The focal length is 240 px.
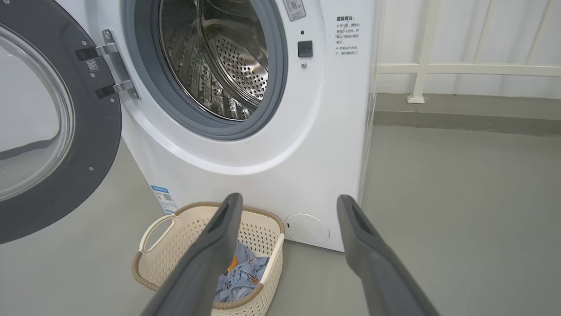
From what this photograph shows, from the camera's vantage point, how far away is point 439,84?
109.6cm

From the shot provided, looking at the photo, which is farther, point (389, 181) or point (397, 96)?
point (397, 96)

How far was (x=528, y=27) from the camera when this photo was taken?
822mm

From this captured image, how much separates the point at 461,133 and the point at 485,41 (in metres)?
0.36

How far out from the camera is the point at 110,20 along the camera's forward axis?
42.3cm

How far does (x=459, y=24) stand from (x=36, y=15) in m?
1.25

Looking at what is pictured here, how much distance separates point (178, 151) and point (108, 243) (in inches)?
14.92

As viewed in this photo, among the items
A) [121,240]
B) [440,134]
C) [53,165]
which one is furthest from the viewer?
[440,134]

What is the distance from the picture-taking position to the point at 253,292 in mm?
362

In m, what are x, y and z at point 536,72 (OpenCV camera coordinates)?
(0.973, -0.324, 0.855)

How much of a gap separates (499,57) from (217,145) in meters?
1.14

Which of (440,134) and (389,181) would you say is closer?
(389,181)

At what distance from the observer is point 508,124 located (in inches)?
35.17

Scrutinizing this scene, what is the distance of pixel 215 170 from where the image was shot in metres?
0.53

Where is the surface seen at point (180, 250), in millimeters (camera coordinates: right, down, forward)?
(-234, 215, 555)

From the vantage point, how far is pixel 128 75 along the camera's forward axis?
1.573ft

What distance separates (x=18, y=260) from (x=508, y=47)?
5.921ft

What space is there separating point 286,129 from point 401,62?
0.87m

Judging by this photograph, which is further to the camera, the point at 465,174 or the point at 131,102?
the point at 465,174

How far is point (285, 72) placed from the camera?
37.0 centimetres

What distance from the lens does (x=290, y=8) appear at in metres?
0.32

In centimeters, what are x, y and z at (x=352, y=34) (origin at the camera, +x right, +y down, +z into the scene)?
(8.8, -15.2, 29.3)

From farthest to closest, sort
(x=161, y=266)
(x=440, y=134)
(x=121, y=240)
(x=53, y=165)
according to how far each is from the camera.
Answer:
1. (x=440, y=134)
2. (x=121, y=240)
3. (x=161, y=266)
4. (x=53, y=165)
